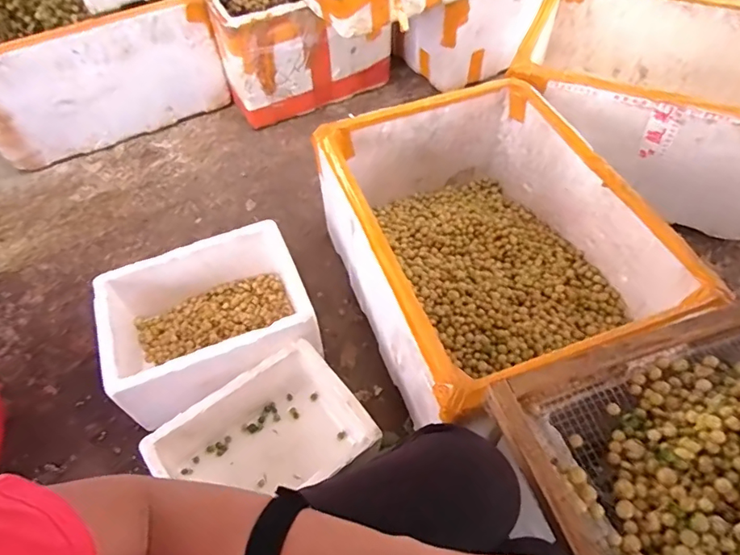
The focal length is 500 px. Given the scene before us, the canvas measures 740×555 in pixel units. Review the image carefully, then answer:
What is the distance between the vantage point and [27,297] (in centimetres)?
99.6

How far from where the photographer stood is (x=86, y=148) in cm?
123.8

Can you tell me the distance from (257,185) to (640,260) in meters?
0.83

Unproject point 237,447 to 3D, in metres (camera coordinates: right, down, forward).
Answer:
(-0.223, 0.286, 0.840)

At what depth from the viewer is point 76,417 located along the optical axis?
0.88m

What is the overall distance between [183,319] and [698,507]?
83.0cm

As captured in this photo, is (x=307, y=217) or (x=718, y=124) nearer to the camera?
(x=718, y=124)

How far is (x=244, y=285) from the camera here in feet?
3.24

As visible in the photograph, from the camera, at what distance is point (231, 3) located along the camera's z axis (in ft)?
3.90

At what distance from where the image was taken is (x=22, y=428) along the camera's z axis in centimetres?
86.4

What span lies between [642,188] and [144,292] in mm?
1027

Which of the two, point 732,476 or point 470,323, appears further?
point 470,323

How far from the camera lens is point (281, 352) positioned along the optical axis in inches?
32.23

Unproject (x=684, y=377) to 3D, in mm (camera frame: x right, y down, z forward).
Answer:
(363, 116, 578)

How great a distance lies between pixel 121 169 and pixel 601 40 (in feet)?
4.02

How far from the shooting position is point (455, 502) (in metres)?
0.48

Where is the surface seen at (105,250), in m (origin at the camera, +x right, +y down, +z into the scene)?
(-0.562, -0.057, 1.059)

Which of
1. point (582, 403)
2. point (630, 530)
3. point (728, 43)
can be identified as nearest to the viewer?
point (630, 530)

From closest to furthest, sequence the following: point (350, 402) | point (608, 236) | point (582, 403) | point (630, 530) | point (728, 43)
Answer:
1. point (630, 530)
2. point (582, 403)
3. point (350, 402)
4. point (608, 236)
5. point (728, 43)

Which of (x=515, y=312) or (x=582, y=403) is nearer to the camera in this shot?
(x=582, y=403)

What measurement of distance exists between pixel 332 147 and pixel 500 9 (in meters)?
0.68

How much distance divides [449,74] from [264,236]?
740 millimetres

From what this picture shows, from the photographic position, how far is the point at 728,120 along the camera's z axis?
90.2 centimetres
